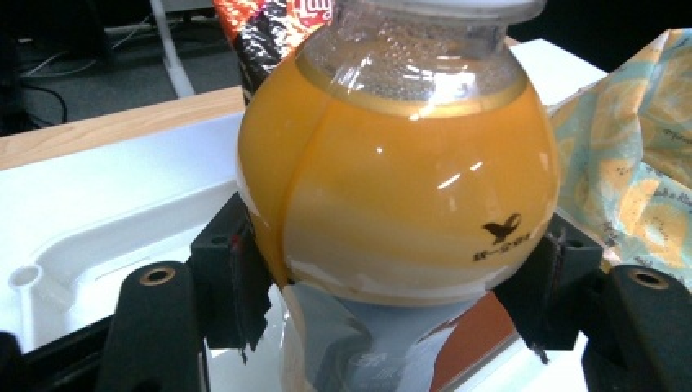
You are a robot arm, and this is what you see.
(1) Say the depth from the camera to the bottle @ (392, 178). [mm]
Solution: 57 mm.
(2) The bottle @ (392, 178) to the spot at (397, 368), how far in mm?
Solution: 53 mm.
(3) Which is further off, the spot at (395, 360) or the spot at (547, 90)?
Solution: The spot at (547, 90).
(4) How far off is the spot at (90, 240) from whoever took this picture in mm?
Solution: 234 mm.
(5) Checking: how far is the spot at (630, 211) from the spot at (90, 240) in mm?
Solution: 354 mm.
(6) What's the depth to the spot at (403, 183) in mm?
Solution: 57 mm.
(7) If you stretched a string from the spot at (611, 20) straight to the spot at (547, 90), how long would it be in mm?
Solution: 964 mm.
